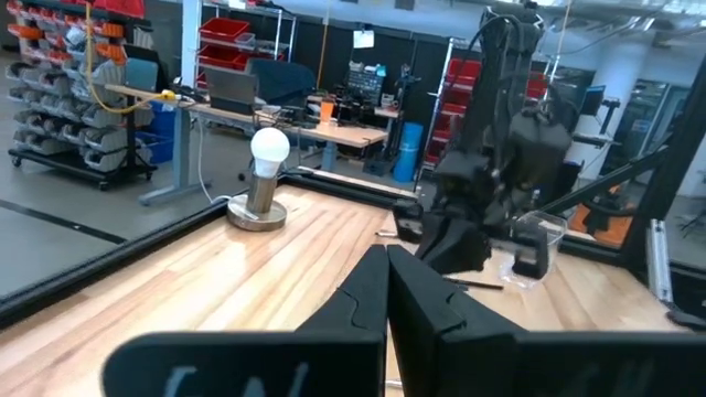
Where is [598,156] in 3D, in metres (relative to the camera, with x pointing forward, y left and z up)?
(3.425, -2.346, 0.442)

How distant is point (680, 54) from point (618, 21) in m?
0.65

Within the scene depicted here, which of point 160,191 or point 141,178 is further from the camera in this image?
point 141,178

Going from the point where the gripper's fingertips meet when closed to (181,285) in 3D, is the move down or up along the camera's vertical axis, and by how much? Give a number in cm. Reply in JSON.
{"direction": "down", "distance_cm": 7.3}

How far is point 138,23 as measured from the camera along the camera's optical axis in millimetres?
2449

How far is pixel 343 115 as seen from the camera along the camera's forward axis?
2561mm

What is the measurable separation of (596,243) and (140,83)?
261.0 cm

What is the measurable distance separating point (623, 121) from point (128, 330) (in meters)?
4.34

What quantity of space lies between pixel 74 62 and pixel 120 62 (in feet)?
1.15

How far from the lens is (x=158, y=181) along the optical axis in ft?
9.14

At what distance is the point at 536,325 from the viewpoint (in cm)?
44.7

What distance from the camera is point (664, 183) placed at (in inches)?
24.95

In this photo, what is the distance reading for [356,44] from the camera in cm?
433.6

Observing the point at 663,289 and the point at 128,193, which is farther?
the point at 128,193

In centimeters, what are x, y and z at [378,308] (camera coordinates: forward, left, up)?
(6.7, -0.4, -2.0)

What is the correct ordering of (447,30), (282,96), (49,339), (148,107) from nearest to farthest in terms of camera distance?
1. (49,339)
2. (148,107)
3. (282,96)
4. (447,30)

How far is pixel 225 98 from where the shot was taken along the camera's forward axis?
2216 mm

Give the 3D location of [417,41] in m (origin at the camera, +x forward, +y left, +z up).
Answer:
(4.033, -0.698, 1.819)

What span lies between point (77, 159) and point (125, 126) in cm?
42.8

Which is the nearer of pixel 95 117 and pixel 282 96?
pixel 95 117

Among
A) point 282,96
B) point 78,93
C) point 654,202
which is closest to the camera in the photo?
point 654,202

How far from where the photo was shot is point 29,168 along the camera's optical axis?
257.8 cm

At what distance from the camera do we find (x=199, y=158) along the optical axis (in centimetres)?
310.4

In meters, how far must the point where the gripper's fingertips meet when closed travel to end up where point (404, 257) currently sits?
0.02

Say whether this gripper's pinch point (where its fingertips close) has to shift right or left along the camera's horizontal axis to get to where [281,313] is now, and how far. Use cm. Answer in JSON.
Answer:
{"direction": "left", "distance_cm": 8.9}

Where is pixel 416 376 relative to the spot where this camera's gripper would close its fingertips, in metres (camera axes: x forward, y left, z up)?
(-0.036, -0.002, -0.017)

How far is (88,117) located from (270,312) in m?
2.66
